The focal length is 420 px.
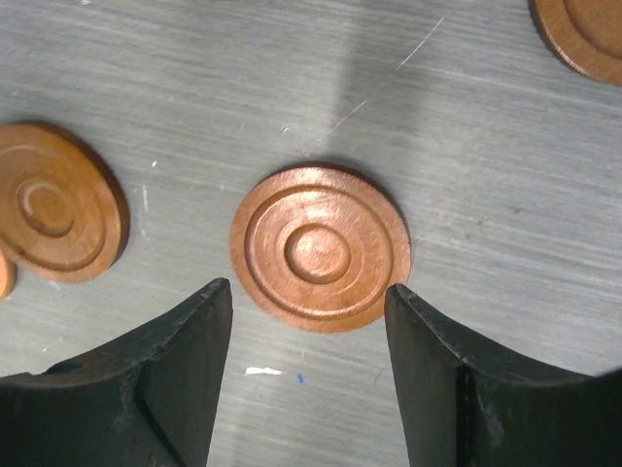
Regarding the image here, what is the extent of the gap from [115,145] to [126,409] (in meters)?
0.227

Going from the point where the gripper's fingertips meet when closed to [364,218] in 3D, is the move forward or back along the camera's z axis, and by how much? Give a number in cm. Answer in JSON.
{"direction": "forward", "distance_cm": 8.7}

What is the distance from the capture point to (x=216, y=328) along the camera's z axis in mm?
124

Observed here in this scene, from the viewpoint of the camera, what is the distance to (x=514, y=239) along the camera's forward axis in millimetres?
237

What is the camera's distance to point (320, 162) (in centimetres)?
23.9

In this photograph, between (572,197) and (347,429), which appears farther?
(347,429)

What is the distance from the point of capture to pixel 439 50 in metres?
0.205

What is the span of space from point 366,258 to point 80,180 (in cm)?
18.3

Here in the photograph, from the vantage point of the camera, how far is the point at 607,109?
0.202m

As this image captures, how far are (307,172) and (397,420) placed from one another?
200 mm

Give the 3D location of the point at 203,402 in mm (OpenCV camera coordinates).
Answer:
(-29, 45, 111)

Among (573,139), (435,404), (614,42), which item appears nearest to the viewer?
(435,404)

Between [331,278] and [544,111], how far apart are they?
146 millimetres

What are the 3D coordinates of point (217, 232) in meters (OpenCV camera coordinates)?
(-0.060, -0.001, 0.270)

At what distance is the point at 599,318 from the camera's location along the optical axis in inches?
9.72

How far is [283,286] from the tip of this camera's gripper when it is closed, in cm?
11.9

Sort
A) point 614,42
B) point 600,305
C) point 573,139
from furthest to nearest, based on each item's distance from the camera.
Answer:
1. point 600,305
2. point 573,139
3. point 614,42

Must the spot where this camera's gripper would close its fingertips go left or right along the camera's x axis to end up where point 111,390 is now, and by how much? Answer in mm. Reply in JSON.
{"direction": "left", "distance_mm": 28}

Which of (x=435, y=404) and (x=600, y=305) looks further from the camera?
(x=600, y=305)

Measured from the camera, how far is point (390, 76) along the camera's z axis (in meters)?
0.214

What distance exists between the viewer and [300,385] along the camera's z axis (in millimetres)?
311

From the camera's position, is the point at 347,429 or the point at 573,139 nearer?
the point at 573,139

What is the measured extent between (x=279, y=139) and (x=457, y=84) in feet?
0.321

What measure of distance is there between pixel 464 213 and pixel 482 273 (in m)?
0.041

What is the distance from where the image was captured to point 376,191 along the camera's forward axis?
0.227m

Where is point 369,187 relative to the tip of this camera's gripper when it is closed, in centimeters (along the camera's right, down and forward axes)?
(3.3, -4.5, 7.8)

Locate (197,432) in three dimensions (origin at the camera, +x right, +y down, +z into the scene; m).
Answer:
(-0.029, 0.051, 0.106)
